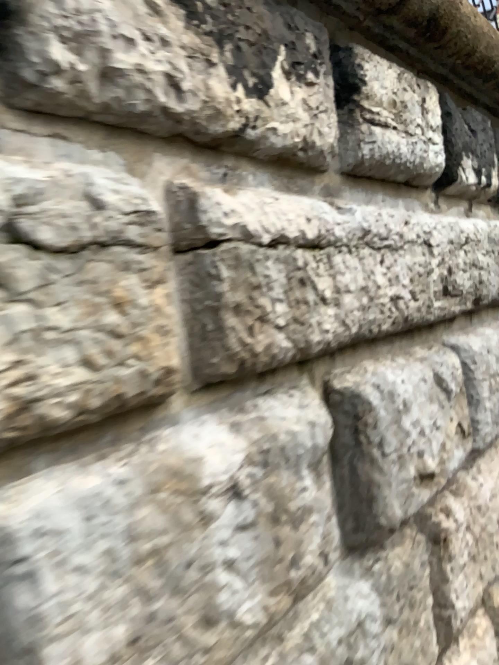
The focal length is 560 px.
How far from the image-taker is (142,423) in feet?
2.90

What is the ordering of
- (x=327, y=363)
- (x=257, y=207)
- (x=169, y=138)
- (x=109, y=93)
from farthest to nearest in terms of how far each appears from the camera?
(x=327, y=363), (x=257, y=207), (x=169, y=138), (x=109, y=93)

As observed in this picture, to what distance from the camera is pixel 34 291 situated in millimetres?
676

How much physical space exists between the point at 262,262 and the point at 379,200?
68 cm

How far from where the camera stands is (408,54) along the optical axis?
1.73 meters

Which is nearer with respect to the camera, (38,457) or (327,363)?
(38,457)

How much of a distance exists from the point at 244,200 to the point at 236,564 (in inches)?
25.0

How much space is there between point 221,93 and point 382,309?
0.68 meters

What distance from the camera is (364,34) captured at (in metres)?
1.57

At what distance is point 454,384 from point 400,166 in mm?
670

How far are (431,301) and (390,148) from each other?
0.46m

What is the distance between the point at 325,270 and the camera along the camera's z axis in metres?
1.20

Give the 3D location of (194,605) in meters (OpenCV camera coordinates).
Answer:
(-0.08, 0.42, 0.84)

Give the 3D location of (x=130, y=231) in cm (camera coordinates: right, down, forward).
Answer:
(-17, -13, 80)

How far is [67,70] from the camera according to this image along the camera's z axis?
77cm

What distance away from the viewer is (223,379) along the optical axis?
40.1 inches

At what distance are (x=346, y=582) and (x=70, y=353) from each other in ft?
2.78

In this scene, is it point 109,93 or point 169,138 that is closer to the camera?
point 109,93

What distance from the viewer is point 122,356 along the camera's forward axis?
77cm

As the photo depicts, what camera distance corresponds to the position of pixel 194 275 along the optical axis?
946mm

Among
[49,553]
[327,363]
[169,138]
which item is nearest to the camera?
[49,553]

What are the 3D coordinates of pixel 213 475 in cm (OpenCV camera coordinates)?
(-6, 24, 90)

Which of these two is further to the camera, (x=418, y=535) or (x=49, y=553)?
(x=418, y=535)
